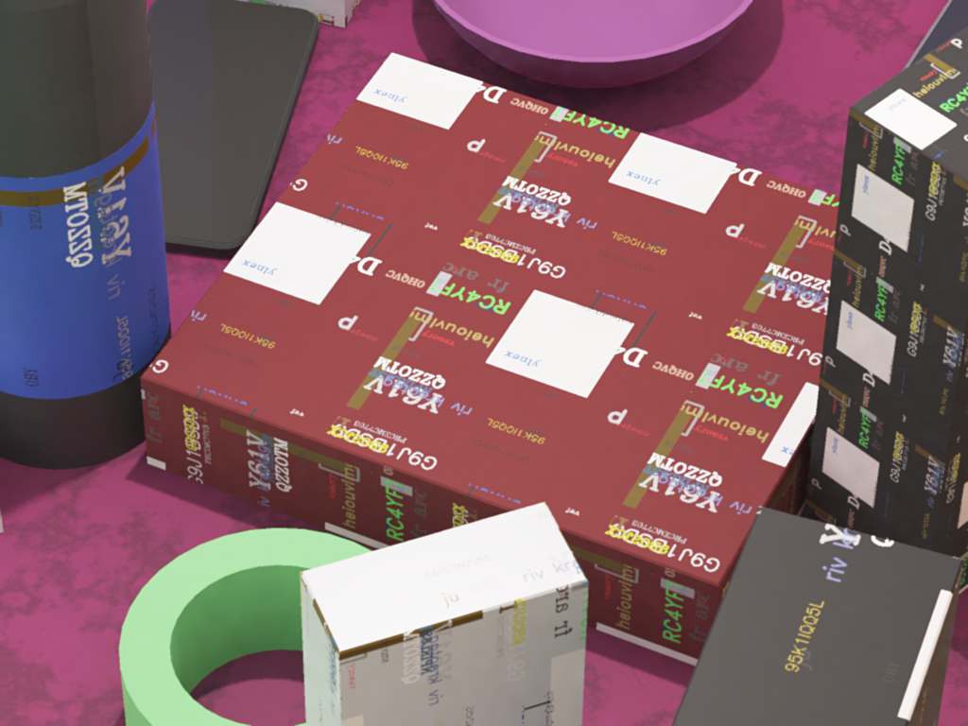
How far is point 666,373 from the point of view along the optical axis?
135.5cm

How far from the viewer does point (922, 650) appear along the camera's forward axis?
1.09m

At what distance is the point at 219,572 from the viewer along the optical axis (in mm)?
1284

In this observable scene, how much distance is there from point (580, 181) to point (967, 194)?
0.28 meters

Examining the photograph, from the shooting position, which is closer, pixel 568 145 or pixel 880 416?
pixel 880 416

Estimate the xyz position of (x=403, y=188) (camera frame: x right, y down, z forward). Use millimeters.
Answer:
(-33, -71, 1427)

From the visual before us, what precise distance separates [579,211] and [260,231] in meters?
0.13

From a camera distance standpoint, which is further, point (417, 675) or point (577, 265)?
point (577, 265)

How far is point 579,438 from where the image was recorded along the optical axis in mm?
1330

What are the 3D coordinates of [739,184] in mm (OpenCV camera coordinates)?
(104, -73, 1431)

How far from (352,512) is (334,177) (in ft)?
0.52

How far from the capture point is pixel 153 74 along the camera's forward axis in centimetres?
153.9

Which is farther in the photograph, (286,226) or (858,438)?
(286,226)

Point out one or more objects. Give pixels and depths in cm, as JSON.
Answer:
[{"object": "phone", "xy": [222, 112], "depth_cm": 152.2}]

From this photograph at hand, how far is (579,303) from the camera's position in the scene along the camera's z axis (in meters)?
1.38

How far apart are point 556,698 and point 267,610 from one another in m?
0.18

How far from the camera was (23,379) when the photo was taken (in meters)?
1.35

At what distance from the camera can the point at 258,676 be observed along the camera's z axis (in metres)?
1.31
